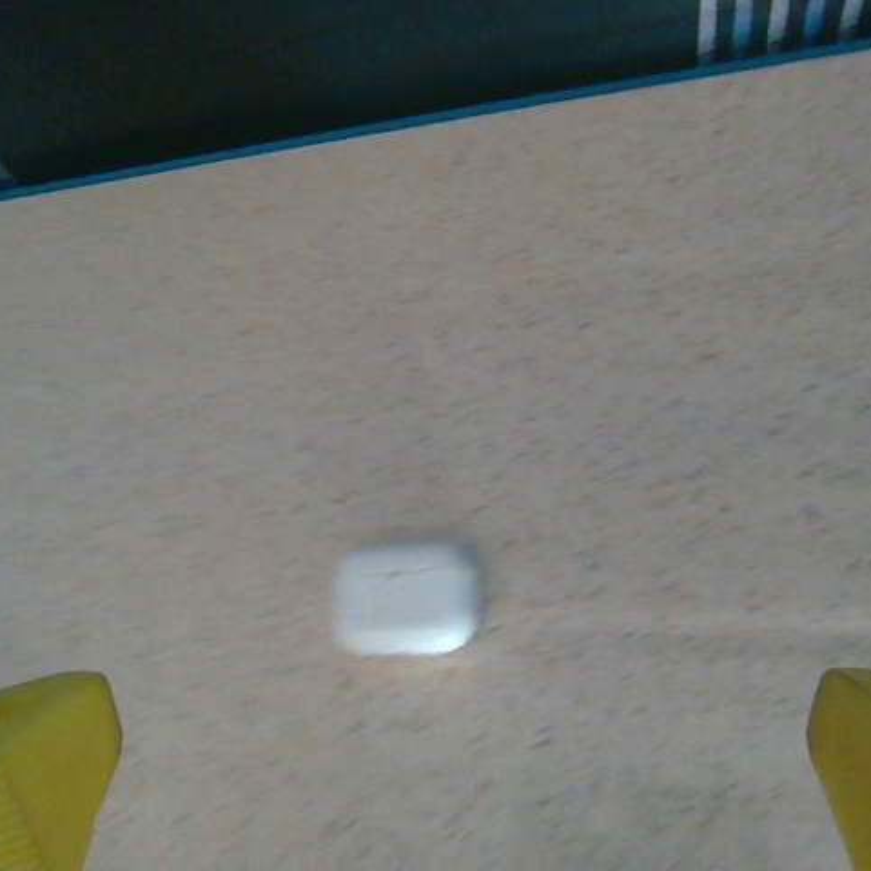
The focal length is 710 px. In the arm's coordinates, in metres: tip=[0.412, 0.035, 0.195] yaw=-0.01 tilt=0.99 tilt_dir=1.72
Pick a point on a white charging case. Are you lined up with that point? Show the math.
White charging case: at (407, 597)
Where the gripper would land if lowered straight down: (584, 787)
Error right in the picture ~ -0.060 m
Error up in the picture ~ 0.066 m
Picture right, in the arm's axes = (cos(yaw), sin(yaw)) = (cos(-0.01), sin(-0.01)) = (1.000, -0.010)
Picture up, in the arm's axes = (-sin(yaw), cos(yaw)) = (0.010, 1.000)
Move = error right * picture right + error up * picture up = -0.060 * (1.000, -0.010) + 0.066 * (0.010, 1.000) = (-0.059, 0.067) m
Goal = tip + move = (0.412, 0.035) + (-0.059, 0.067) = (0.353, 0.102) m
Length of the move = sqrt((-0.059)**2 + 0.067**2) = 0.089 m
Lined up (within 0.02 m)? 0.089 >= 0.02, so no
